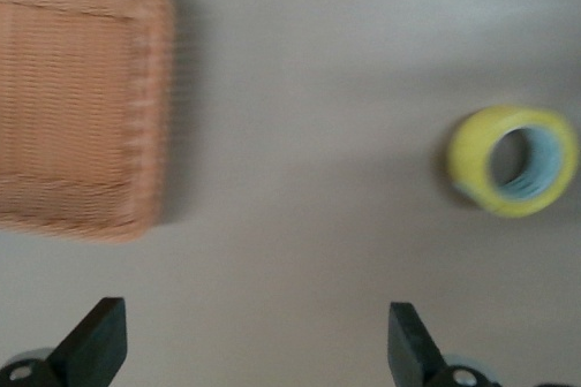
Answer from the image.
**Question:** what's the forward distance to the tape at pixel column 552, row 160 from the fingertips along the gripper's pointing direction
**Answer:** 28.6 centimetres

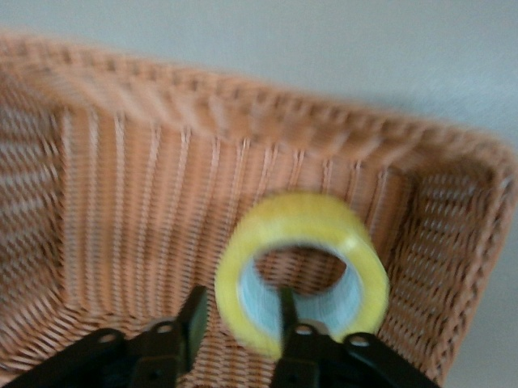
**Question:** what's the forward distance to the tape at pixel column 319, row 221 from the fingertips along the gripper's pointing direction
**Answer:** 2.9 centimetres

